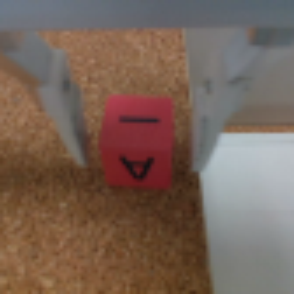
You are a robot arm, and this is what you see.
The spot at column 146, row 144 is 4 centimetres above the work surface.
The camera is 17 centimetres above the work surface.
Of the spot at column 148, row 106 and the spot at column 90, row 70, the spot at column 148, row 106 is higher.
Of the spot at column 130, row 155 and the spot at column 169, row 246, the spot at column 169, row 246 is lower.
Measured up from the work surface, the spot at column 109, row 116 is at 4 centimetres.
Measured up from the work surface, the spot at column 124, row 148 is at 3 centimetres.
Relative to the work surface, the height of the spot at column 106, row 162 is 2 centimetres.
